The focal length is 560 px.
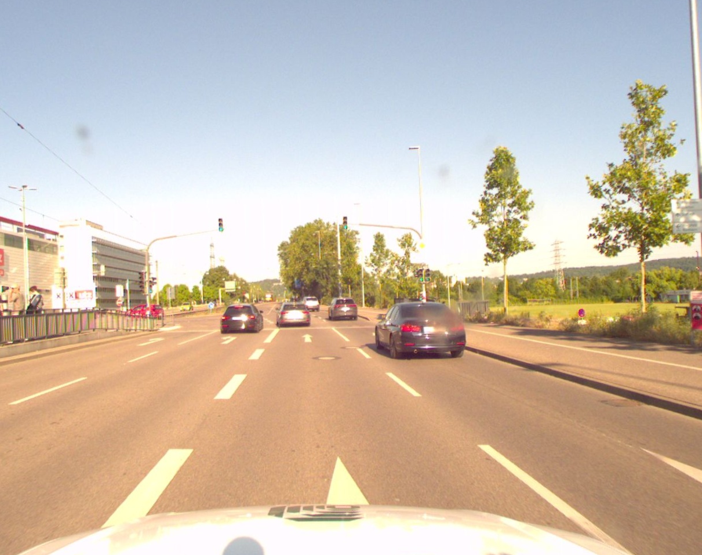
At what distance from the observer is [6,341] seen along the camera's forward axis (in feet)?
48.7

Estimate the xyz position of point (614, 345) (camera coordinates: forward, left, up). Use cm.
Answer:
(1448, -644, -167)

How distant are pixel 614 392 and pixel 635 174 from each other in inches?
426

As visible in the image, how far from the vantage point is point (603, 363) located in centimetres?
1146

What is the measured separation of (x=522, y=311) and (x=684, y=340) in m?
10.6

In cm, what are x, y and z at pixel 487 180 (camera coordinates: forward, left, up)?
(2940, -680, 483)

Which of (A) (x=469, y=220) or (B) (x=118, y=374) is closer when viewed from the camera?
(B) (x=118, y=374)

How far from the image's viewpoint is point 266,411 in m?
7.71

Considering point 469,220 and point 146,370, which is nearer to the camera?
point 146,370

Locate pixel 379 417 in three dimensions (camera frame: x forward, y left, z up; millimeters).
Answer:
(7231, -331, -1785)

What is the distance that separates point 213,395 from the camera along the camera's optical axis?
896 centimetres

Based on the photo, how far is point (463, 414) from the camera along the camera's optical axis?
7395 mm

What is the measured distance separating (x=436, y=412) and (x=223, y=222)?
28549 millimetres

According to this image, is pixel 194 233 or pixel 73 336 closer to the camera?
pixel 73 336

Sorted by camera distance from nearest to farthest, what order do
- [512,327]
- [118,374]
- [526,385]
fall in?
[526,385]
[118,374]
[512,327]

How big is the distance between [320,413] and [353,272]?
6780 centimetres

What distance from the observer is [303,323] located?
3113cm

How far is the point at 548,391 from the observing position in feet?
29.8

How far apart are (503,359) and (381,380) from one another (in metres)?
4.29

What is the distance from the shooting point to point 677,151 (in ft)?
59.3

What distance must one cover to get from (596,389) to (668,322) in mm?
7954

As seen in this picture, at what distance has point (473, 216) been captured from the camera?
29.2m

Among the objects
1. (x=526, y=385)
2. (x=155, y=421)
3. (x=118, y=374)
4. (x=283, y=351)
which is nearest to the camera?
(x=155, y=421)
